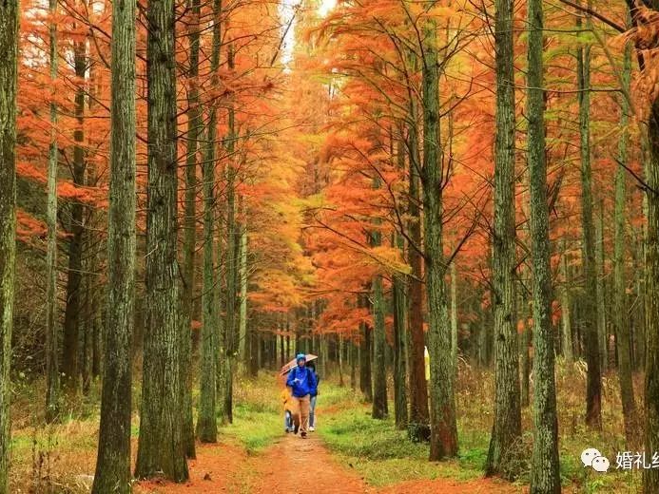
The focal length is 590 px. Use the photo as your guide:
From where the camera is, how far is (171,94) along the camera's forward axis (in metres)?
9.44

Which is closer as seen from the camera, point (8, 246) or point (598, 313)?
point (8, 246)

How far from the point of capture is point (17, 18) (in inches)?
208

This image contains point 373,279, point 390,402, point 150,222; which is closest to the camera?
point 150,222

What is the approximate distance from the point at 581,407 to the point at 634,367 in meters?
13.8

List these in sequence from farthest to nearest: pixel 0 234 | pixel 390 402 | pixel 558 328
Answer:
pixel 558 328, pixel 390 402, pixel 0 234

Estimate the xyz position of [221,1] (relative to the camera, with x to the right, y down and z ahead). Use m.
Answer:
(-2.45, -5.55, 13.37)

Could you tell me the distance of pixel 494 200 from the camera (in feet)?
30.0

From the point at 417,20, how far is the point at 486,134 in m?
4.52

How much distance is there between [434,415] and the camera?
11193 millimetres

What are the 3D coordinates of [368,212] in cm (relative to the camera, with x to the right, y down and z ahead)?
(92, -82, 1400)

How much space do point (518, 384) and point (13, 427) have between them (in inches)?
477

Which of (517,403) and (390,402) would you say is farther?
(390,402)

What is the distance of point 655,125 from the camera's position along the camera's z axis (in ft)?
16.9

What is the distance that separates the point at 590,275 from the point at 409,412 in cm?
563

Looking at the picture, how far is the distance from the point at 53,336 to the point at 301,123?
7.91 meters

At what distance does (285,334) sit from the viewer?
43531 millimetres

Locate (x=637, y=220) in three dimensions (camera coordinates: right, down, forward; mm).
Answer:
(10841, -920, 21005)

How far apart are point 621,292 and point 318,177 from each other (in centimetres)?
2079

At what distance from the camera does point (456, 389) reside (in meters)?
20.0

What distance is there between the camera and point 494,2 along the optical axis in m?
9.67

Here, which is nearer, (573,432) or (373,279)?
(573,432)

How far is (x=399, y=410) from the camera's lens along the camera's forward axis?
637 inches
